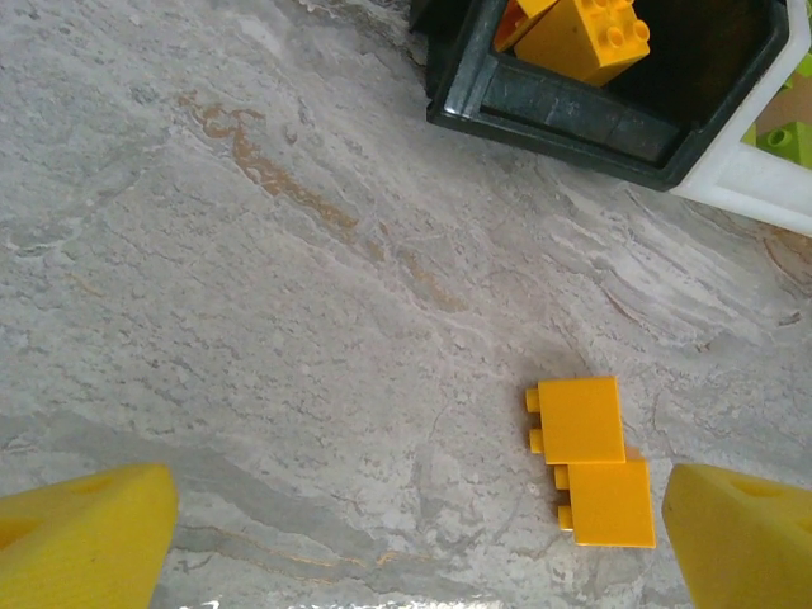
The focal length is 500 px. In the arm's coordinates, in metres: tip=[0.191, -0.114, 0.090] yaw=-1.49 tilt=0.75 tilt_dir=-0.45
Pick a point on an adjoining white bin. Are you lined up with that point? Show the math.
Adjoining white bin: at (740, 178)
Spot straight below the gripper: (315, 451)
Offset right in the image: about 0.180 m
Offset up in the image: about 0.114 m
Image right, in the arm's axes = (cos(yaw), sin(yaw)) = (cos(-1.49), sin(-1.49)) = (0.081, -0.997)
Image up, in the arm's axes = (-sin(yaw), cos(yaw)) = (0.997, 0.081)
Move = offset right * image right + offset up * image up = 0.180 * (0.081, -0.997) + 0.114 * (0.997, 0.081) = (0.128, -0.170) m
Target = tip + move = (0.191, -0.114) + (0.128, -0.170) = (0.319, -0.284) m
Distance to move = sqrt(0.128^2 + (-0.170)^2) = 0.213 m
Lined up (within 0.02 m)? 0.213 >= 0.02, so no
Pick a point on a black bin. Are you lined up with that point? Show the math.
Black bin: at (641, 130)
Spot straight below the gripper: (315, 451)
Offset right in the image: about 0.117 m
Offset up in the image: about 0.123 m
Image right, in the arm's axes = (cos(yaw), sin(yaw)) = (cos(-1.49), sin(-1.49)) = (0.081, -0.997)
Image up, in the arm's axes = (-sin(yaw), cos(yaw)) = (0.997, 0.081)
Move = offset right * image right + offset up * image up = 0.117 * (0.081, -0.997) + 0.123 * (0.997, 0.081) = (0.132, -0.107) m
Target = tip + move = (0.191, -0.114) + (0.132, -0.107) = (0.323, -0.221) m
Distance to move = sqrt(0.132^2 + (-0.107)^2) = 0.170 m
Lined up (within 0.02 m)? 0.170 >= 0.02, so no
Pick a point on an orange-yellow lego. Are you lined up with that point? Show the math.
Orange-yellow lego: at (588, 41)
Spot straight below the gripper: (315, 451)
Offset right in the image: about 0.092 m
Offset up in the image: about 0.153 m
Image right, in the arm's axes = (cos(yaw), sin(yaw)) = (cos(-1.49), sin(-1.49)) = (0.081, -0.997)
Image up, in the arm's axes = (-sin(yaw), cos(yaw)) = (0.997, 0.081)
Move = offset right * image right + offset up * image up = 0.092 * (0.081, -0.997) + 0.153 * (0.997, 0.081) = (0.160, -0.079) m
Target = tip + move = (0.191, -0.114) + (0.160, -0.079) = (0.351, -0.193) m
Distance to move = sqrt(0.160^2 + (-0.079)^2) = 0.178 m
Lined up (within 0.02 m)? 0.178 >= 0.02, so no
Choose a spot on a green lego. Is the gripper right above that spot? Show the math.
Green lego: at (788, 142)
Spot straight below the gripper: (315, 451)
Offset right in the image: about 0.240 m
Offset up in the image: about 0.149 m
Image right, in the arm's axes = (cos(yaw), sin(yaw)) = (cos(-1.49), sin(-1.49)) = (0.081, -0.997)
Image up, in the arm's axes = (-sin(yaw), cos(yaw)) = (0.997, 0.081)
Move = offset right * image right + offset up * image up = 0.240 * (0.081, -0.997) + 0.149 * (0.997, 0.081) = (0.168, -0.227) m
Target = tip + move = (0.191, -0.114) + (0.168, -0.227) = (0.359, -0.341) m
Distance to move = sqrt(0.168^2 + (-0.227)^2) = 0.282 m
Lined up (within 0.02 m)? 0.282 >= 0.02, so no
